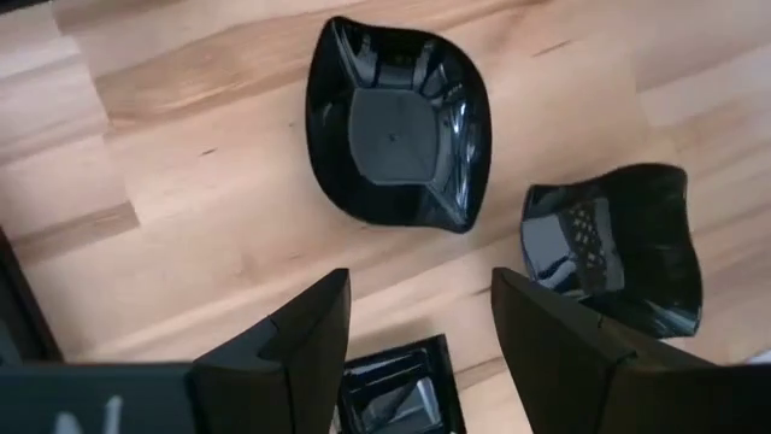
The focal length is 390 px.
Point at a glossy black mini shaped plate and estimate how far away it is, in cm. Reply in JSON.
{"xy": [400, 130], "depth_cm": 17.3}
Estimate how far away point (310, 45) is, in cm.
18.7
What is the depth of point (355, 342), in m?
0.195
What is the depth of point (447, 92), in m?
0.173
